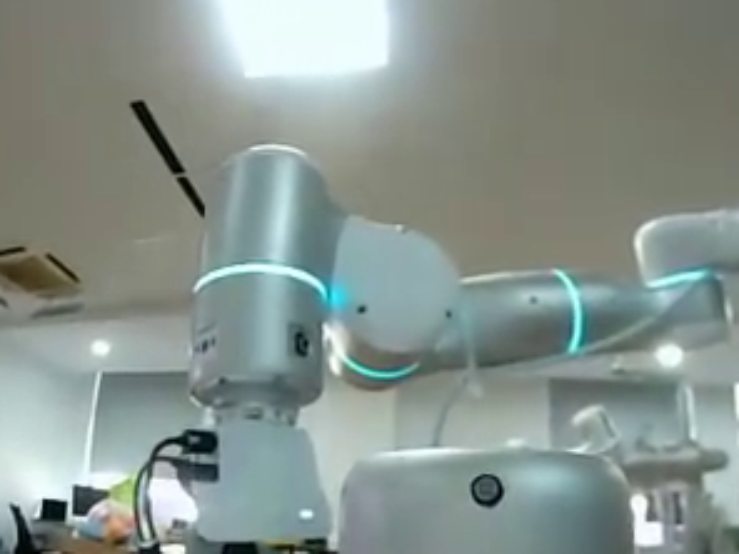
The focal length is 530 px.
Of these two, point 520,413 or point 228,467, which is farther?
point 520,413

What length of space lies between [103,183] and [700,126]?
3.09 metres

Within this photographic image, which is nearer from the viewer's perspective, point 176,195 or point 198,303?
point 198,303

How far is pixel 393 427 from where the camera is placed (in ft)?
15.99

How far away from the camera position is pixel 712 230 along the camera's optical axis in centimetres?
51.1

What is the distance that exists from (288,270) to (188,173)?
265.7 centimetres

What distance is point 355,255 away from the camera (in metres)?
0.40

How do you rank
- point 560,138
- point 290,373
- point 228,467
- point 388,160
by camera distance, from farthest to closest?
point 388,160
point 560,138
point 290,373
point 228,467

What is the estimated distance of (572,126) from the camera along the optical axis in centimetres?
225.1

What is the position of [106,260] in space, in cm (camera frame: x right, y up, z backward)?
(-195.8, 23.5, -360.3)

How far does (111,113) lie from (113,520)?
71.56 inches

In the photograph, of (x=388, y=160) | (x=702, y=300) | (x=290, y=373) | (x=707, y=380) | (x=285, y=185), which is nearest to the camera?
(x=290, y=373)

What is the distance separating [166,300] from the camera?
4.23 metres

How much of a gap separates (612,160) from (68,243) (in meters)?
3.44

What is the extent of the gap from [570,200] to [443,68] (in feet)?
3.74

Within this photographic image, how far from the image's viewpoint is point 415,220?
122.38 inches

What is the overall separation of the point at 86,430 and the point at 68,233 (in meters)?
2.93

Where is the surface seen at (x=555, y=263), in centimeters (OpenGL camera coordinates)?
(121.2, 11.8, -336.4)

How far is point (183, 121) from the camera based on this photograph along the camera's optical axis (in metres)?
2.40

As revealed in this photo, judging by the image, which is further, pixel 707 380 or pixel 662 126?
pixel 707 380

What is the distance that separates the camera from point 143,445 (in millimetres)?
4834

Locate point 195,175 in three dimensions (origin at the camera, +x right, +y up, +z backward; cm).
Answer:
(-96.4, 59.1, -279.5)

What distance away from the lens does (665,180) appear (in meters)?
2.44
